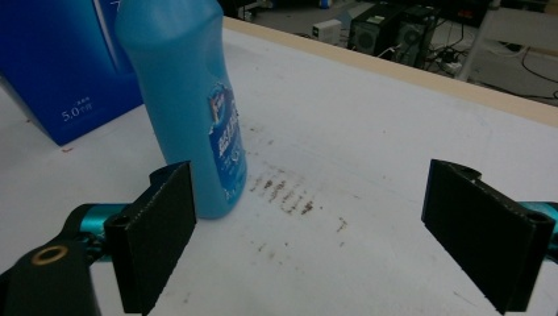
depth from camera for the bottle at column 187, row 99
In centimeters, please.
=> 16.8
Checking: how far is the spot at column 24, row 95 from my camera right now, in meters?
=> 0.274
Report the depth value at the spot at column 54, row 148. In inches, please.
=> 12.6
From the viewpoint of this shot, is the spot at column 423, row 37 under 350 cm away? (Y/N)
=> Y
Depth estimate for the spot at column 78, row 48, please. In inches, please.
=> 11.5
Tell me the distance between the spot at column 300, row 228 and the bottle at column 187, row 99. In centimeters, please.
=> 14.0
